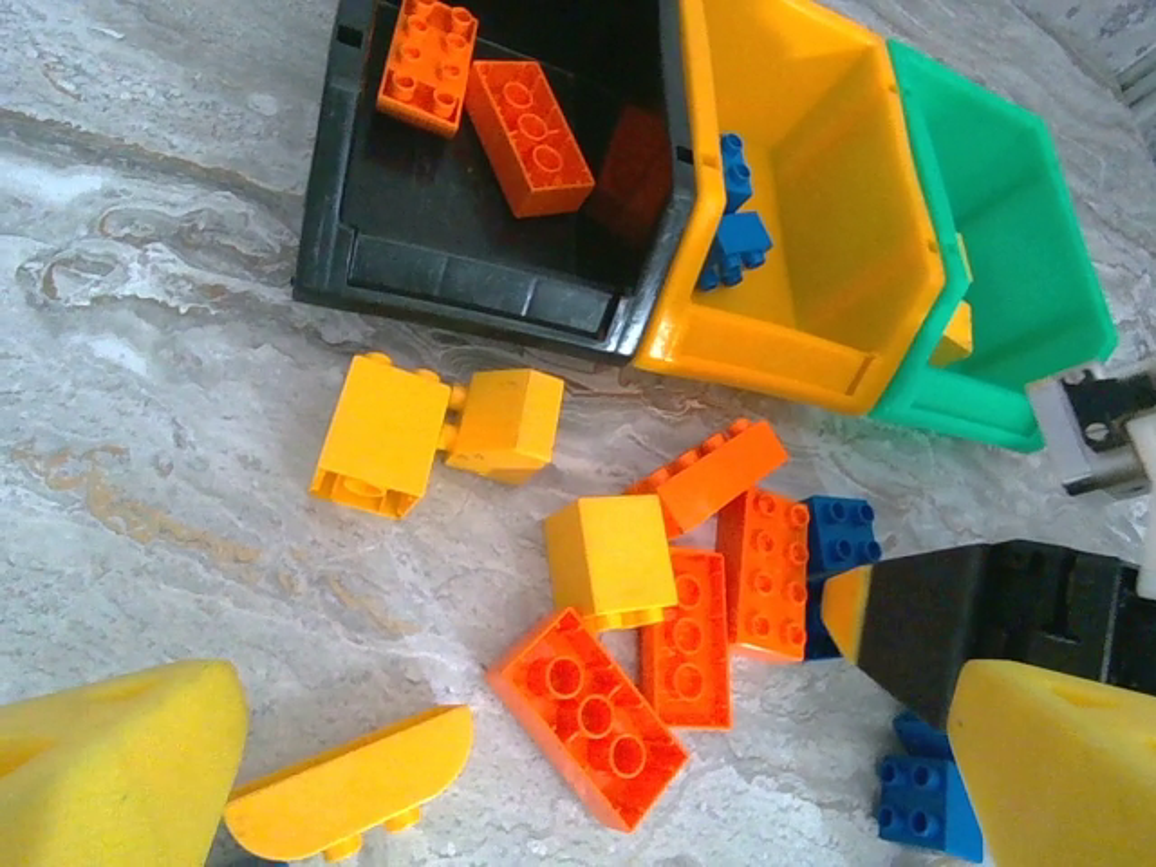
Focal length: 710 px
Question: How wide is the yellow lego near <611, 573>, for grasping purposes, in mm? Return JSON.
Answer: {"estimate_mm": 41}

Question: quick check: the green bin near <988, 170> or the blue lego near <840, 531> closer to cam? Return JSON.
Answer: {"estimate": "blue lego"}

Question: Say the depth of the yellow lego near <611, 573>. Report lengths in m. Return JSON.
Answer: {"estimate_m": 0.231}

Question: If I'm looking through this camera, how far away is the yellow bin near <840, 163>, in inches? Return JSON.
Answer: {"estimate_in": 13.5}

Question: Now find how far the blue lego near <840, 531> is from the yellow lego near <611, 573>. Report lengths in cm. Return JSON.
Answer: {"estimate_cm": 12.0}

